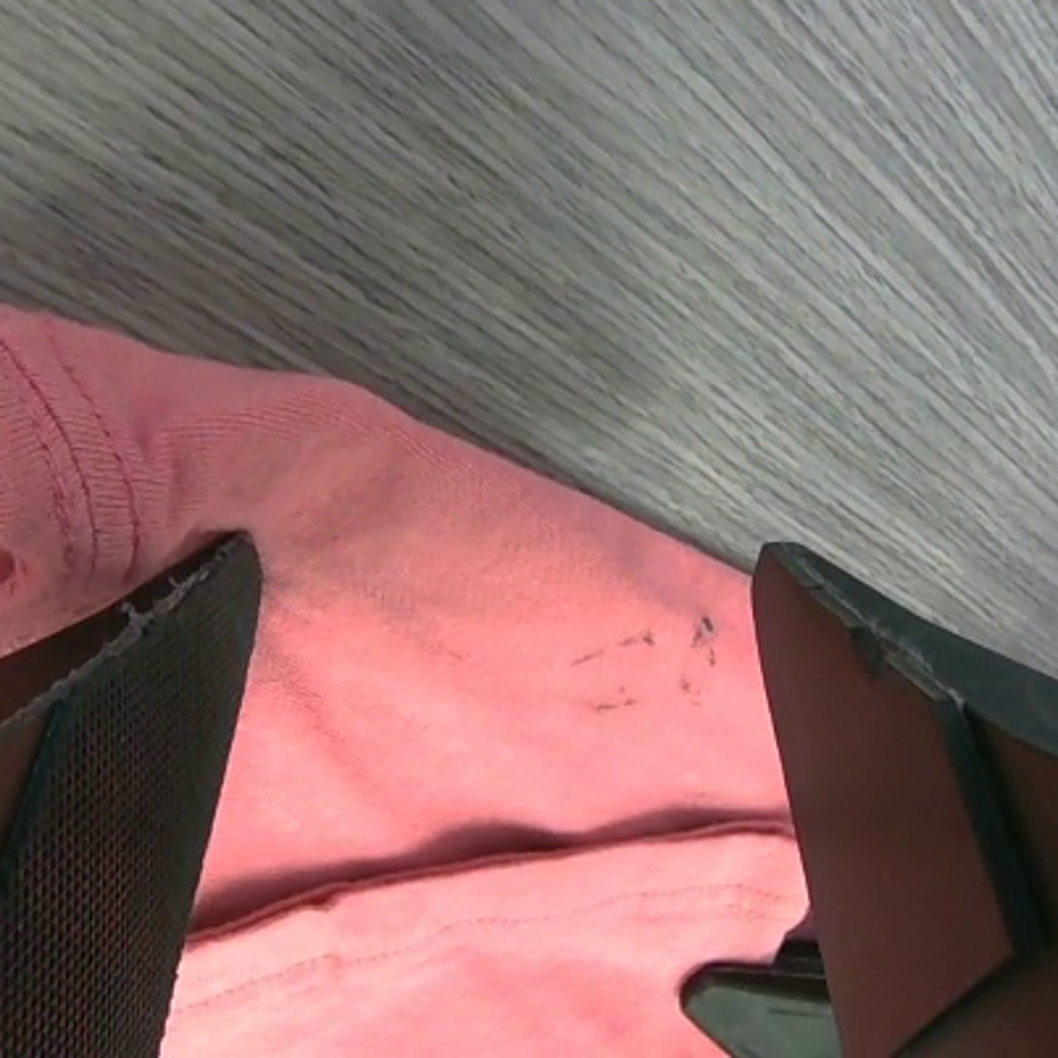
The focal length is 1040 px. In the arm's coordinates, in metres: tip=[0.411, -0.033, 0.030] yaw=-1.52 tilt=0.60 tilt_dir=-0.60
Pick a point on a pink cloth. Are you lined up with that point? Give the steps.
Pink cloth: at (453, 585)
Going straight down, the gripper lands at: (481, 521)
Error right in the image ≈ -0.005 m
Error up in the image ≈ -0.010 m
Image right, in the arm's axes = (cos(yaw), sin(yaw)) = (cos(-1.52), sin(-1.52)) = (0.051, -0.999)
Image up, in the arm's axes = (-sin(yaw), cos(yaw)) = (0.999, 0.051)
Move = error right × image right + error up × image up = -0.005 × (0.051, -0.999) + (-0.010) × (0.999, 0.051) = (-0.010, 0.004) m
New position = tip + move = (0.411, -0.033) + (-0.010, 0.004) = (0.401, -0.029) m
Distance to move = √((-0.010)² + 0.004²) = 0.011 m
Lined up (within 0.02 m)? 0.011 < 0.02, so yes
